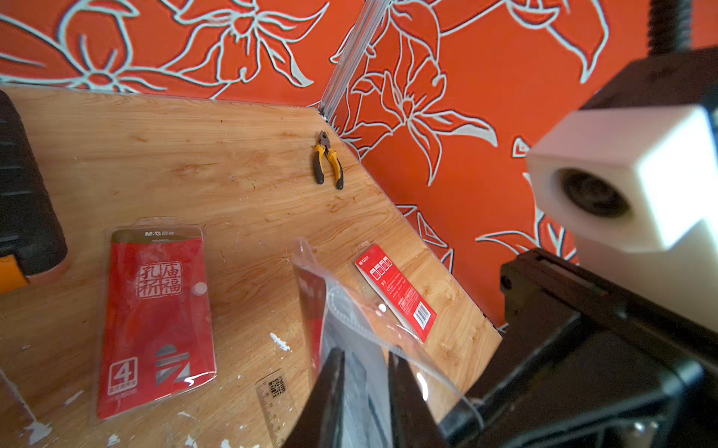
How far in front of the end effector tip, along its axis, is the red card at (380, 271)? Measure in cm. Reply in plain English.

28.4cm forward.

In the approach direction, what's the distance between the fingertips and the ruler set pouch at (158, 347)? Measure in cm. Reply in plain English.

8.9cm from the fingertips.

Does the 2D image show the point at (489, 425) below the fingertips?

Yes.

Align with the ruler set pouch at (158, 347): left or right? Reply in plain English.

That's left.

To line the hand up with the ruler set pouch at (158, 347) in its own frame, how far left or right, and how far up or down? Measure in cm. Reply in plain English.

It's 18.4cm left and 11.2cm down in the gripper's frame.

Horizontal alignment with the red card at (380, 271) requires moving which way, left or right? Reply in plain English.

Should be right.

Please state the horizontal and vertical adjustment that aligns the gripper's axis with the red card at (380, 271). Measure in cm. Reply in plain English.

The sideways and vertical offset from the gripper's axis to the red card at (380, 271) is 2.9cm right and 18.5cm down.

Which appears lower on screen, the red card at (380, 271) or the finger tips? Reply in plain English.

The finger tips are lower in the image.

